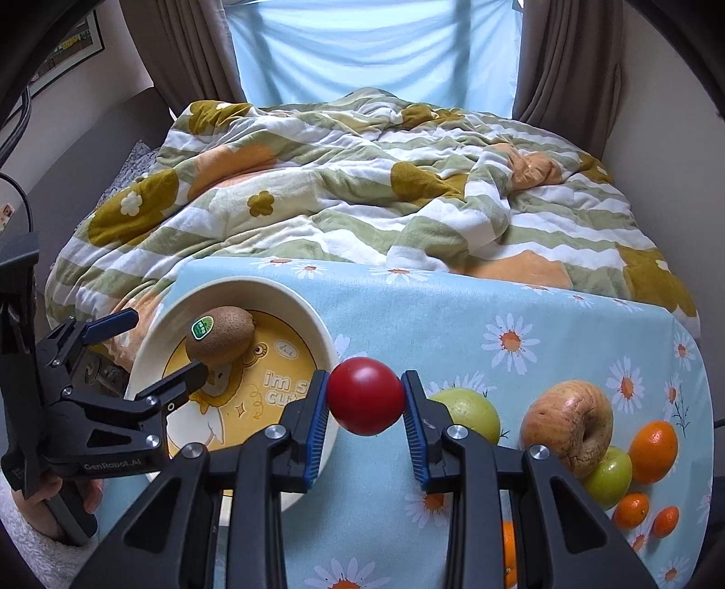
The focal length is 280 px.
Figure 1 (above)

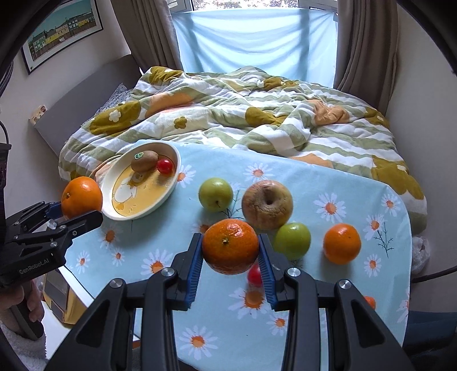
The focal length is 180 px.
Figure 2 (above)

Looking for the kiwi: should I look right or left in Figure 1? left
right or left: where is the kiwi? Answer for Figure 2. left
